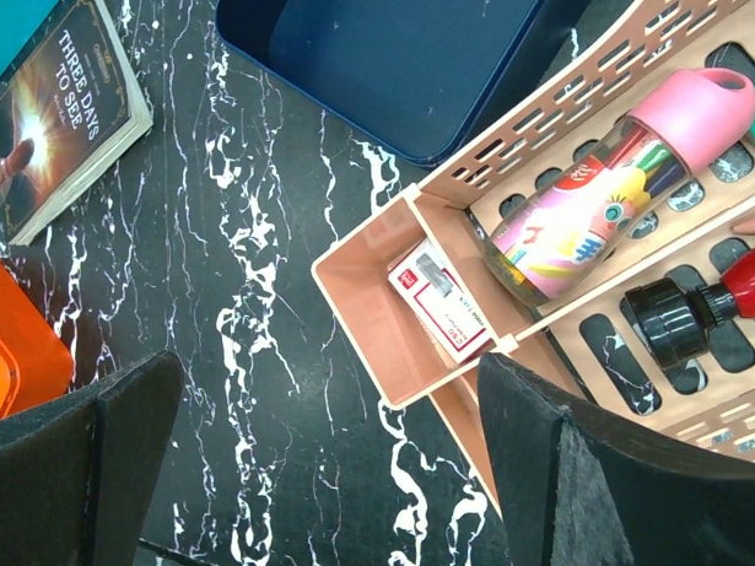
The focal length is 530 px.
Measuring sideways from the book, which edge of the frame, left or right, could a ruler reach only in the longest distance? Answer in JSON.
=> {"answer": "right"}
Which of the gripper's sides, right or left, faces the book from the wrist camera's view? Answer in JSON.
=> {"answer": "left"}
